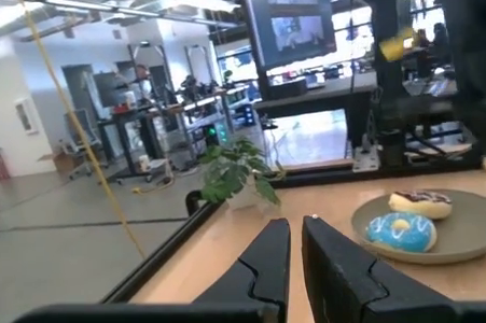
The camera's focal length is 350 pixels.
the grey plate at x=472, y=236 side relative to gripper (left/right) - right
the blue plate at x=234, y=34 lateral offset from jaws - blue plate not found
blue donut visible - YES
